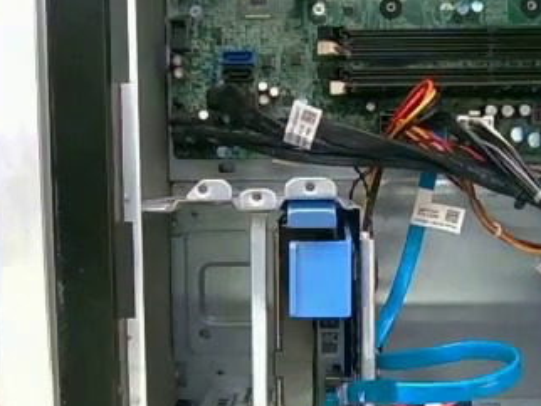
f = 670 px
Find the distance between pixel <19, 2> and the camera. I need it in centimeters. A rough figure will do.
Approx. 39cm.
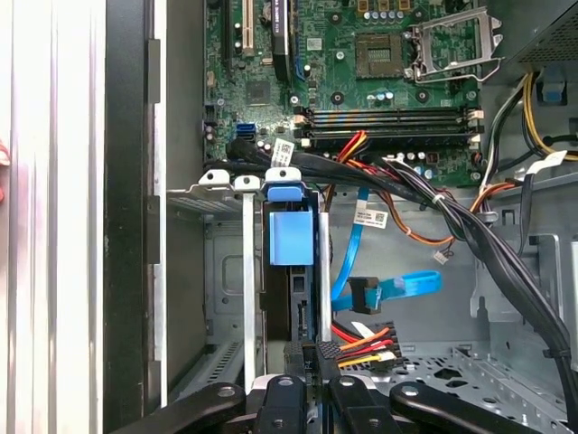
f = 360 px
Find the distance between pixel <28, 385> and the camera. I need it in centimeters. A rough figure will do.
Approx. 34cm.
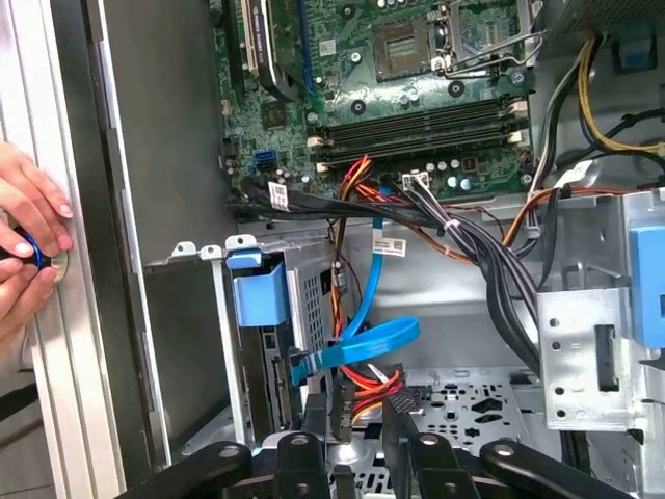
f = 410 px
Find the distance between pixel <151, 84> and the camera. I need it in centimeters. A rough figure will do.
Approx. 26cm.
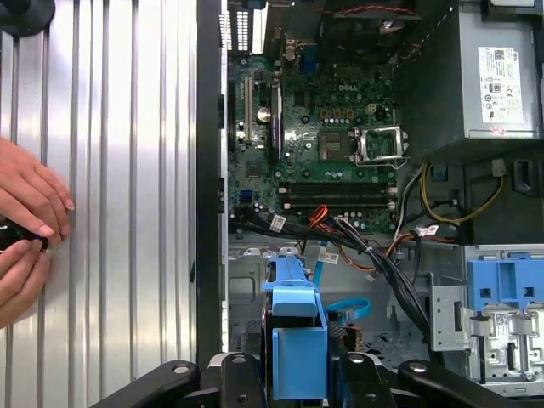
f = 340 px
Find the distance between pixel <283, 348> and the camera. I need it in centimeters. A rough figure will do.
Approx. 13cm.
